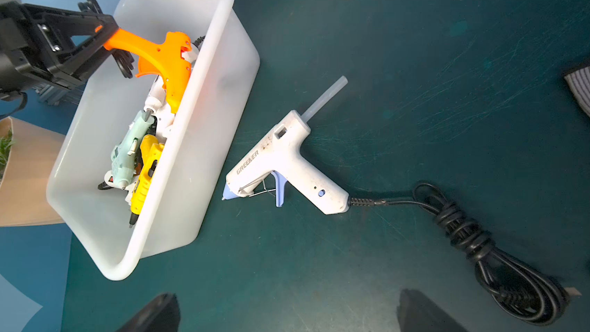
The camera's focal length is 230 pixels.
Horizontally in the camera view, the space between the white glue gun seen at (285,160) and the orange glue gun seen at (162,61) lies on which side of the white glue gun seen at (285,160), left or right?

left

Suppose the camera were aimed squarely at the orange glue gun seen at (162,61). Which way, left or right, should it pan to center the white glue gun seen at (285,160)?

right

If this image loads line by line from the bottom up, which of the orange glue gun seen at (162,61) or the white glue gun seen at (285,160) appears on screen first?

the white glue gun

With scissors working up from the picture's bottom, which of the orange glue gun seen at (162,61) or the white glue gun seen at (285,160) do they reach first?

the white glue gun

